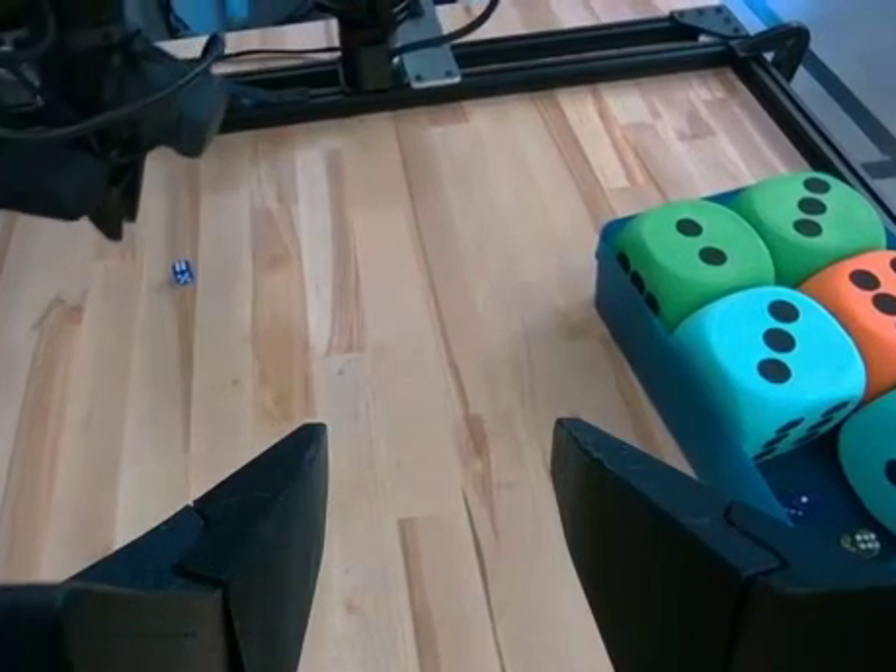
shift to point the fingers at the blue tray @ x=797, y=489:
23 cm right, 16 cm down
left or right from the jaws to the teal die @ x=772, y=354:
Right
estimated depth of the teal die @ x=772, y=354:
35 cm
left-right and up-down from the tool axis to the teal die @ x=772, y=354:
20 cm right, 7 cm down
